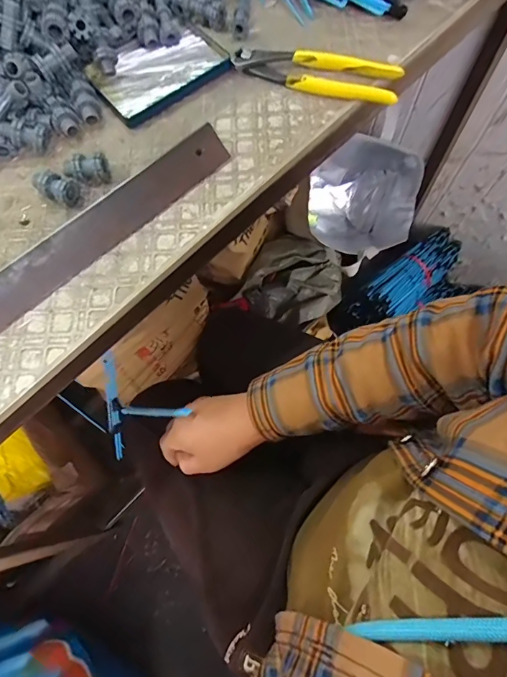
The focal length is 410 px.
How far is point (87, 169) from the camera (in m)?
0.355
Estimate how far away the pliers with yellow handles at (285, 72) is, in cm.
40.7
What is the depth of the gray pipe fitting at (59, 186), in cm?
36.1
